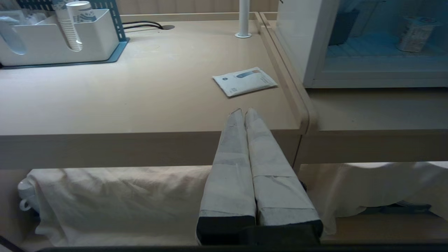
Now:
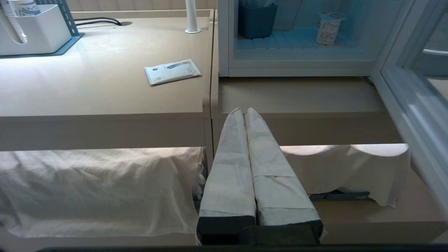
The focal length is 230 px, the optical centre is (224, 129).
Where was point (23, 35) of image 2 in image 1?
[78, 41]
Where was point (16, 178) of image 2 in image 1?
[62, 190]
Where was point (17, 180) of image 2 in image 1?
[63, 192]
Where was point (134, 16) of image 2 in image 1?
[175, 19]
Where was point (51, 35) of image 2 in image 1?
[106, 42]
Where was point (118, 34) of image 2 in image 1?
[165, 39]
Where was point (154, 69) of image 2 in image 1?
[224, 78]
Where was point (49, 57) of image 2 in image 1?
[102, 65]
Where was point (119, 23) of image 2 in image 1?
[161, 26]
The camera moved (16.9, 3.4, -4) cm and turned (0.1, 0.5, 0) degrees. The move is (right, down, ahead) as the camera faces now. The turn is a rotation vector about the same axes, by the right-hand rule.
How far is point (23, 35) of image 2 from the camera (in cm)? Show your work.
In image 1: (78, 41)
Lens distortion: small
Corrected for the turn = (78, 41) rotated by (-0.1, -0.5, 0) degrees = (75, 41)
Shift in x = 75 - 23 = 52 px
Pixels from centre = 75 - 224 = -149 px
Depth = (focal length * move right - pixels from centre * move ahead) / shift = (230 * 16.9 - (-149) * (-4)) / 52 = (3887 - 596) / 52 = 3291 / 52 = 63.3 cm
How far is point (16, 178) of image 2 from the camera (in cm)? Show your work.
In image 1: (62, 190)
Lens distortion: small
Corrected for the turn = (62, 190) rotated by (-0.1, -0.5, 0) degrees = (59, 191)
Shift in x = 59 - 16 = 43 px
Pixels from centre = 59 - 224 = -165 px
Depth = (focal length * move right - pixels from centre * move ahead) / shift = (230 * 16.9 - (-165) * (-4)) / 43 = (3887 - 660) / 43 = 3227 / 43 = 75.0 cm
